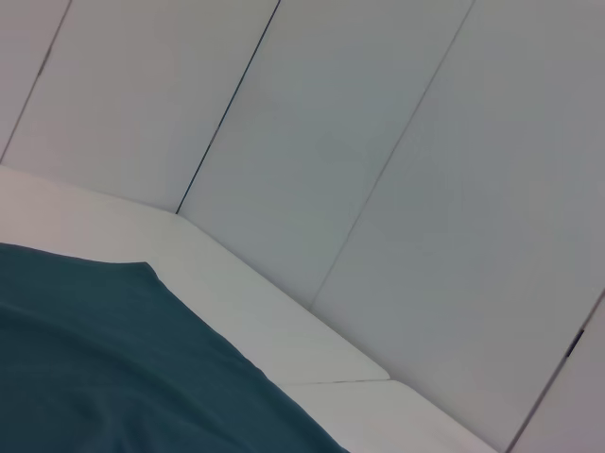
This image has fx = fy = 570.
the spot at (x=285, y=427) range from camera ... 21.6 in
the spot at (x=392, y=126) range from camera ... 39.6 in
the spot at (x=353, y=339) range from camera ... 38.2 in
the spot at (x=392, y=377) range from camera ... 36.1 in
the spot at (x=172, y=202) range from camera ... 47.8 in
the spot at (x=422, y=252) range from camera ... 36.9 in
